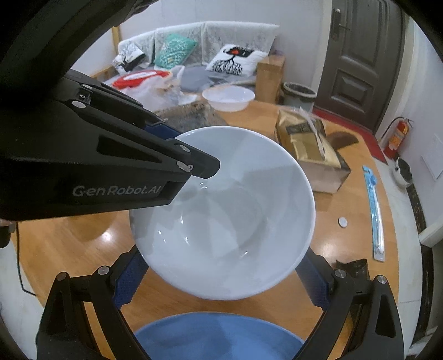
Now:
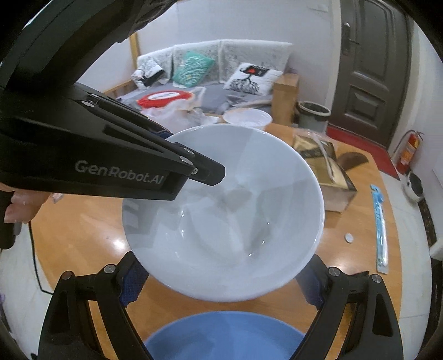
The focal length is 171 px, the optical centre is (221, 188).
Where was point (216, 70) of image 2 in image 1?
[199, 52]
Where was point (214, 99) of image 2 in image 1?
[196, 80]
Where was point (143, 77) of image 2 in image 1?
[123, 62]
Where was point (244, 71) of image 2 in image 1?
[227, 52]
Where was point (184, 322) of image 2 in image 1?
[160, 325]
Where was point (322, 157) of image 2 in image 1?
[311, 133]
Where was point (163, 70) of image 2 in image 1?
[144, 54]
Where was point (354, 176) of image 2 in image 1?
[346, 156]
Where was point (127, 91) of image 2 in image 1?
[108, 77]
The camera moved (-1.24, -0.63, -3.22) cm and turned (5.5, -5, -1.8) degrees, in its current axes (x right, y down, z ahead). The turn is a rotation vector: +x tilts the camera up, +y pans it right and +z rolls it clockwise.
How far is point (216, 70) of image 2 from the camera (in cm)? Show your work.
In image 1: (199, 52)
Lens distortion: too large to triangulate
Depth by eye ≈ 135.3 cm
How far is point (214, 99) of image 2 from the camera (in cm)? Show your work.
In image 1: (196, 80)
Lens distortion: too large to triangulate
Depth by eye ≈ 107.0 cm
